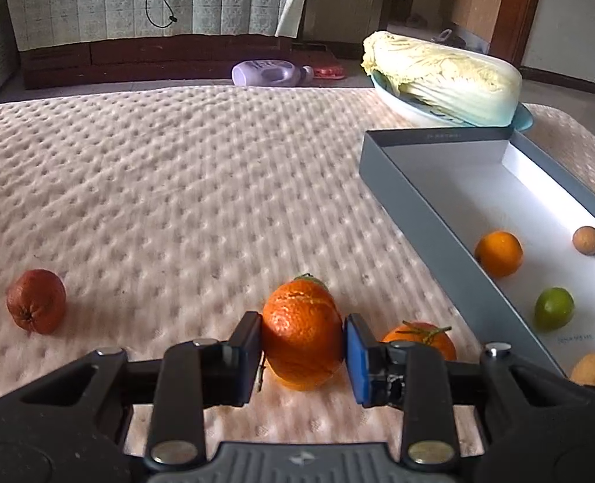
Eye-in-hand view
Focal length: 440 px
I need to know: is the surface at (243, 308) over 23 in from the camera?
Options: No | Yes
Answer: No
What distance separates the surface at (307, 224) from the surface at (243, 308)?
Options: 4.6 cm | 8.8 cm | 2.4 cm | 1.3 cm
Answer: 8.8 cm
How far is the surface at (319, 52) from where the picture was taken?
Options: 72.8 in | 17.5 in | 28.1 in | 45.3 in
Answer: 72.8 in
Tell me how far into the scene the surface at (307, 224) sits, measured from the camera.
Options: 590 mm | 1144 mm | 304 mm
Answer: 304 mm
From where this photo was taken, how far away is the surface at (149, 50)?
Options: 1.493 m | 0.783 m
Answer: 1.493 m
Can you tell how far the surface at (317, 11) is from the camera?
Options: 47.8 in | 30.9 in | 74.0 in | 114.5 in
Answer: 74.0 in
